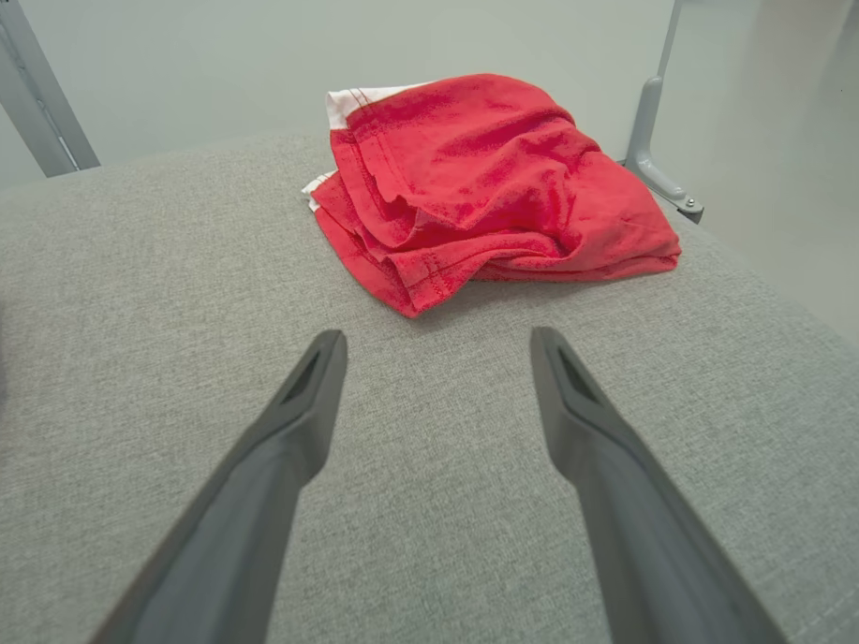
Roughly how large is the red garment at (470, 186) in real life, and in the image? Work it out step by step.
True size ≈ 18.2 cm
Opposite edges: (317, 215), (612, 161)
Size in pixels = √((612 - 317)² + (215 - 161)²) = 300 px
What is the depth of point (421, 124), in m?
0.282
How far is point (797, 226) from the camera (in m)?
0.992
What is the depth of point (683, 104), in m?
1.533
